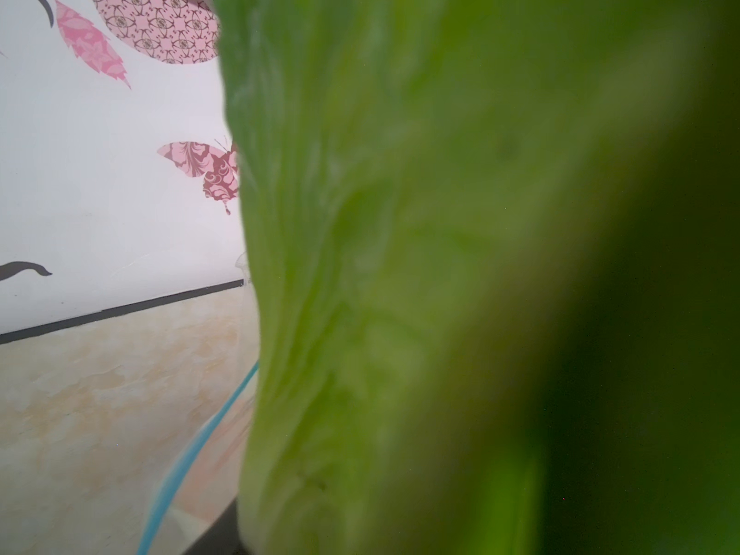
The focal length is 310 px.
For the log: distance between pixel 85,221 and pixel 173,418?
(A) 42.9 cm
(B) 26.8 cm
B
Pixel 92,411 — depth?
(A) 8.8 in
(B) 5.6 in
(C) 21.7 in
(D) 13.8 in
D
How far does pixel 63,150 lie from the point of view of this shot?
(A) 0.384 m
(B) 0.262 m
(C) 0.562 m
A
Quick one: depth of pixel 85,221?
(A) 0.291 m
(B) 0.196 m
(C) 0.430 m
C
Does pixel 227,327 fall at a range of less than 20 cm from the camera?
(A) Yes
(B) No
B
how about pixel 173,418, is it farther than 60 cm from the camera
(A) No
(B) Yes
A
